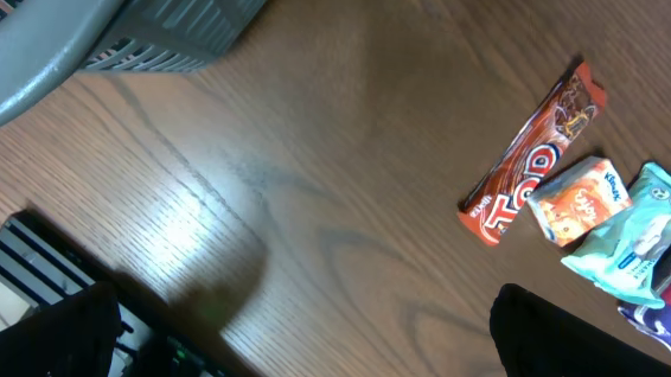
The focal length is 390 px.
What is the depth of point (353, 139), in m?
0.36
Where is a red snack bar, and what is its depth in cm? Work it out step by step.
Position in the image: (574, 103)
Opposite edges: (473, 231), (591, 81)
Size in the image = sqrt((591 - 473)**2 + (231 - 81)**2) = 191 px
Real size ~ 16.9 cm
Depth = focal length * real size / size in the image = 390 * 16.9 / 191 = 34.5 cm
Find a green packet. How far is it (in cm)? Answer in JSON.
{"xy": [615, 257], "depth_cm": 33.7}
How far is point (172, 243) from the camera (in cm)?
37.8
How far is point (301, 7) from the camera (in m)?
0.35
